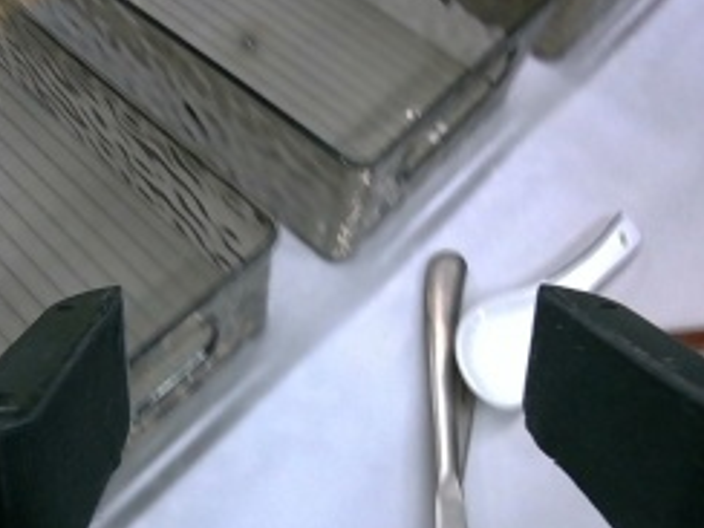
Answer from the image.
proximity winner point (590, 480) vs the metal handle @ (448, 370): Point (590, 480).
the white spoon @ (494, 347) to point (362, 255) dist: 7.4 centimeters.
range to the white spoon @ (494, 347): 27.1 centimeters.
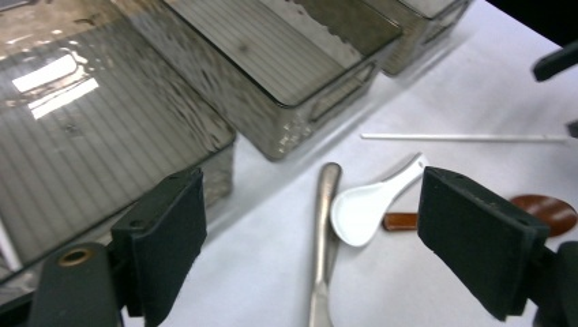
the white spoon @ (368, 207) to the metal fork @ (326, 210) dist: 3.6 centimeters.
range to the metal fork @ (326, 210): 24.1 centimeters.
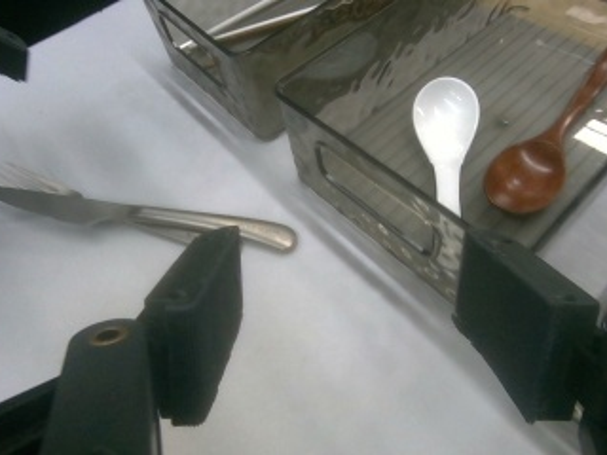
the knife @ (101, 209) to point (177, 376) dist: 24.2 centimeters.
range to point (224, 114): 33.0 centimeters.
